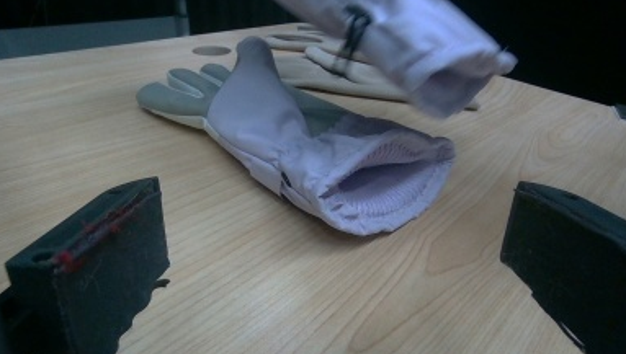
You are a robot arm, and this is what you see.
From the lens, point (404,149) is about 19.3 centimetres away.
The 3D distance between point (404,149) and point (420,116) comes to 15.3 centimetres.
From where the picture was taken, point (319,258) is about 17.5 centimetres away.
As for point (397,56) and point (595,269), the farther away is point (397,56).
Measured from the camera, point (420,116) is 33.2 centimetres away.
Point (92,25) appears at a camera distance of 90.1 centimetres.
Point (192,343) is at a depth of 13.2 centimetres.
